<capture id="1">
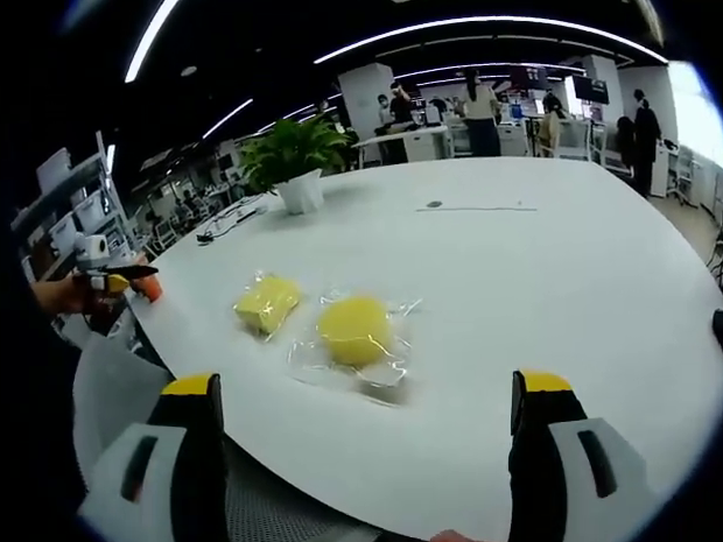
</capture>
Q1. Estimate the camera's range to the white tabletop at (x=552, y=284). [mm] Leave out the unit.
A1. 254

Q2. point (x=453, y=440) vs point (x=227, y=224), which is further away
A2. point (x=227, y=224)

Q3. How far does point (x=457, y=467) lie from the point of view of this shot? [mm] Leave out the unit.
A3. 135

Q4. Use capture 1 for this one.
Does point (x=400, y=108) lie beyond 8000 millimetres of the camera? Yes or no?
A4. no

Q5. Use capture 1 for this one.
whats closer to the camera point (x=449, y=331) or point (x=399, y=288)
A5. point (x=449, y=331)

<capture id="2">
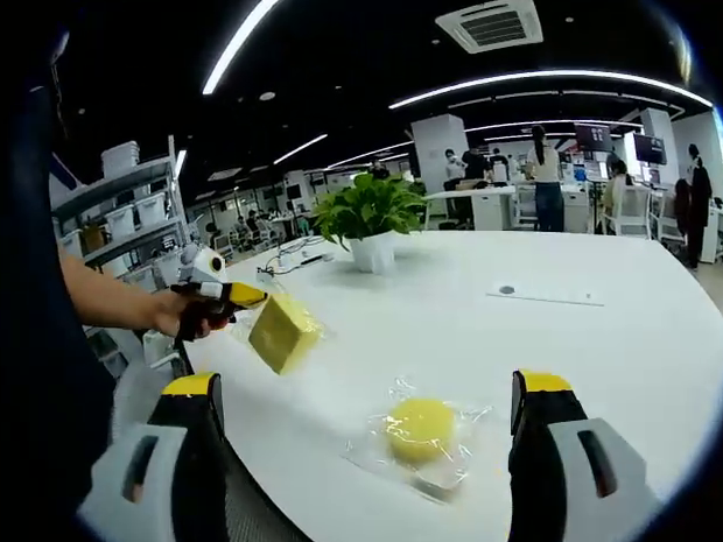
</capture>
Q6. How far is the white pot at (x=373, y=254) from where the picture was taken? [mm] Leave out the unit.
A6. 789

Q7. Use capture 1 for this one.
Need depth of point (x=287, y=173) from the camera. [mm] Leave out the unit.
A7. 704

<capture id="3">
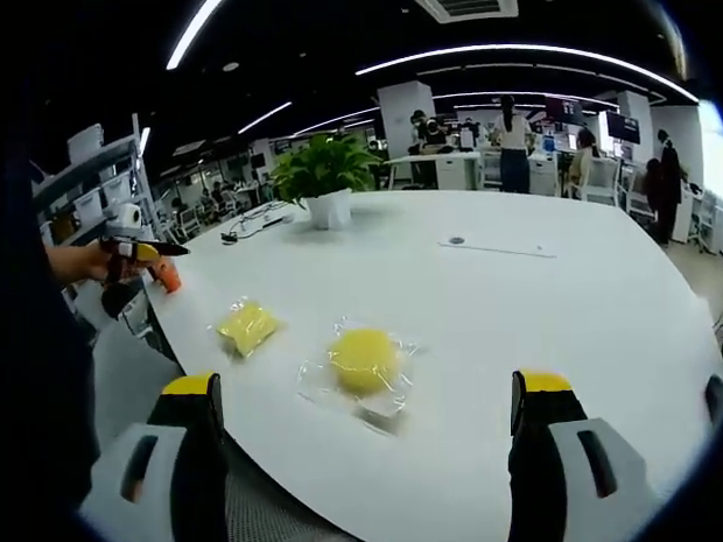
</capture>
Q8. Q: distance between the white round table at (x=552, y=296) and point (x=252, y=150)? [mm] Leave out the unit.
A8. 6649

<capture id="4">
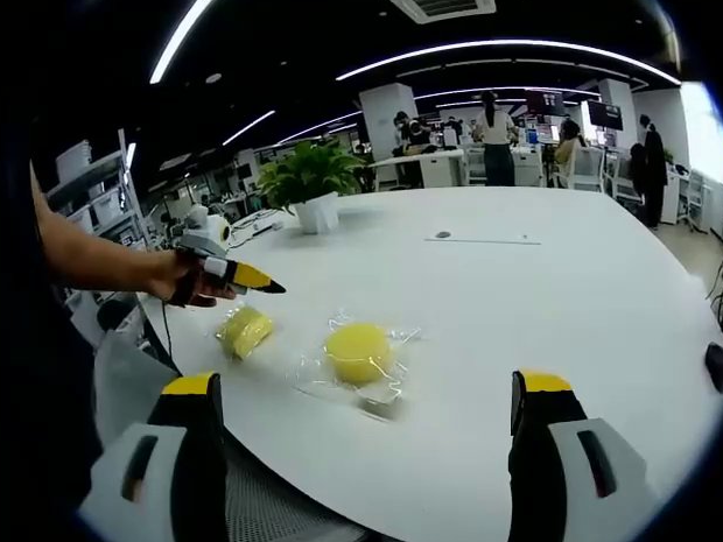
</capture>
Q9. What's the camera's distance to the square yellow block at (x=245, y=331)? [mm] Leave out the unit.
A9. 369

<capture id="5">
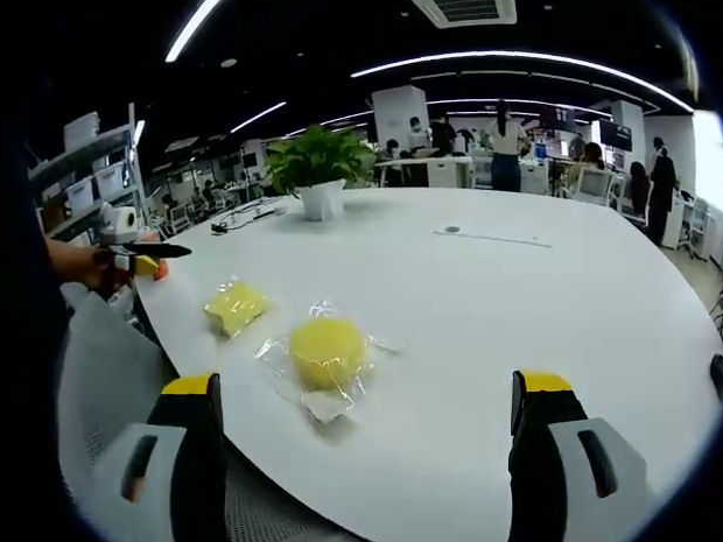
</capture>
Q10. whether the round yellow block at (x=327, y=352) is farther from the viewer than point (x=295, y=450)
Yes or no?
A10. yes

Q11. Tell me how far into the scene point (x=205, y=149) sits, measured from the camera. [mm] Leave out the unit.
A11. 4662

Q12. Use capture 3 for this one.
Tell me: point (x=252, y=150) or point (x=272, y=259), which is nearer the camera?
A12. point (x=272, y=259)

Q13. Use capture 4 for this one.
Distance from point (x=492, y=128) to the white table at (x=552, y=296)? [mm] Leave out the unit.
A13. 2475

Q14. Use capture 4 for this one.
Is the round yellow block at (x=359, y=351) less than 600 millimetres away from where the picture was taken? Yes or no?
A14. yes

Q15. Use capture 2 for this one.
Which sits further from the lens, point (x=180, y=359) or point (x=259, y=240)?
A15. point (x=259, y=240)

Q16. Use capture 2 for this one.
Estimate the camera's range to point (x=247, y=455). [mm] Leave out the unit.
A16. 239

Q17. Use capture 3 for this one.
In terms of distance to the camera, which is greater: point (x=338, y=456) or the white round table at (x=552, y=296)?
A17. white round table at (x=552, y=296)

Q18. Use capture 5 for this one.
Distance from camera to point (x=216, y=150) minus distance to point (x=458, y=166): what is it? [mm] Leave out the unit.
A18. 2161

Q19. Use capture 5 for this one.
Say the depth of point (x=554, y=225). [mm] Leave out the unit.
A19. 526

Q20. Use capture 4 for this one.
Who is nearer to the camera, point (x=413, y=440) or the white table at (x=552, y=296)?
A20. point (x=413, y=440)

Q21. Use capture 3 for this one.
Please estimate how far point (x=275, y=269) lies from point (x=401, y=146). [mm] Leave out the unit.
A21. 4960

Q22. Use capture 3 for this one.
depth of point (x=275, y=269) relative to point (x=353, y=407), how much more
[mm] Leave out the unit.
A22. 387

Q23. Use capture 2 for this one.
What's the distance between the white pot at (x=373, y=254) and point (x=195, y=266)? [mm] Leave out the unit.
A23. 556

